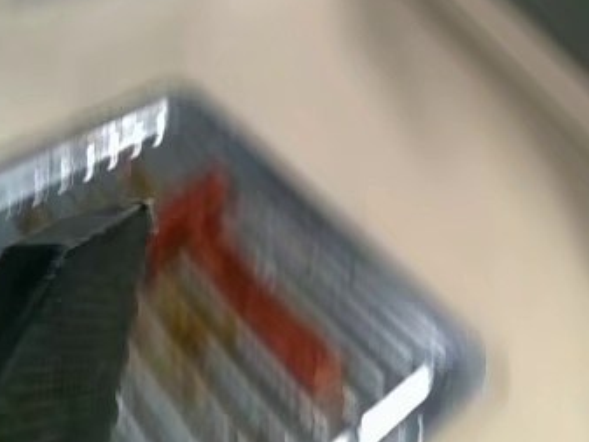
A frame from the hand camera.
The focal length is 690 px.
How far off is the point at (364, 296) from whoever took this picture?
about 0.288 meters
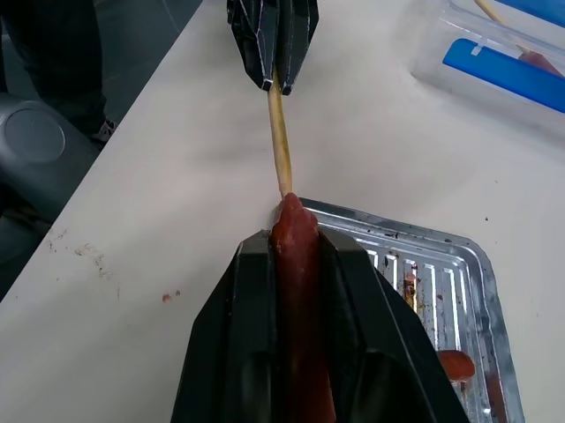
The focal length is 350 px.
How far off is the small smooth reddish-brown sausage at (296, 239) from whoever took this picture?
about 0.085 meters
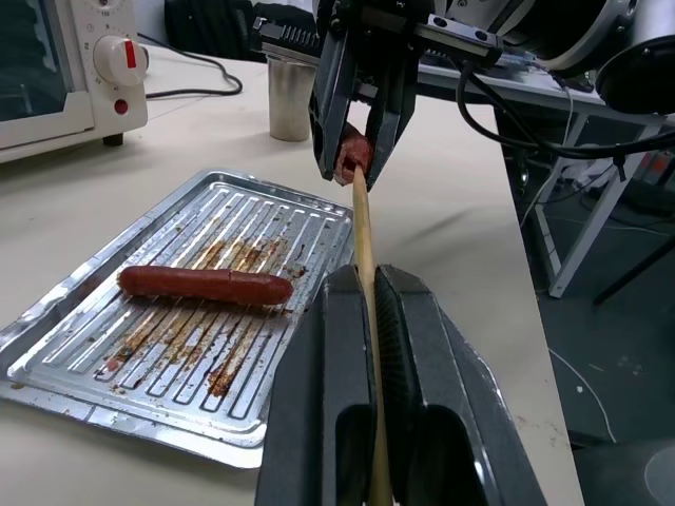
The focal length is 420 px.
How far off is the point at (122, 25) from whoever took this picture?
about 0.345 meters
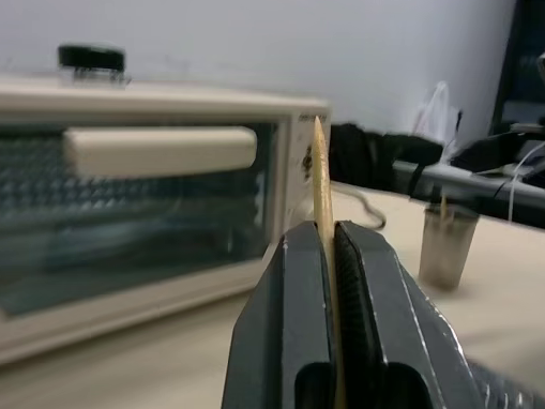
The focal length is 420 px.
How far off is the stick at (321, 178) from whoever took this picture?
about 0.109 meters
